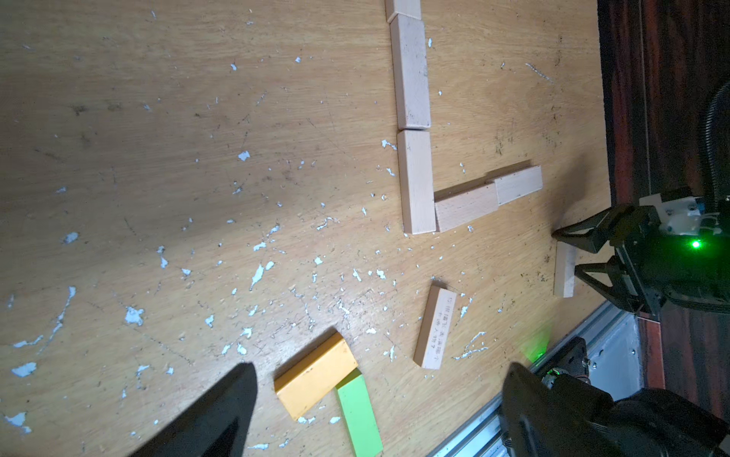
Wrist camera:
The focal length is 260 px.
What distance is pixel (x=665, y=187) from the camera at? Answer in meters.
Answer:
About 0.425 meters
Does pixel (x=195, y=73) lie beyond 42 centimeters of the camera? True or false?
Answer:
False
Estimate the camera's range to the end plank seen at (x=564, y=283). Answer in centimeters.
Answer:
About 36.8 centimeters
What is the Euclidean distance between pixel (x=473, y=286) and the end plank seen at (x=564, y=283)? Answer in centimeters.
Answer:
About 17.2 centimeters
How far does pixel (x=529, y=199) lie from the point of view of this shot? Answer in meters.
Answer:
About 0.344 meters
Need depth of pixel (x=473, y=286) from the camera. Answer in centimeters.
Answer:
About 30.0 centimeters
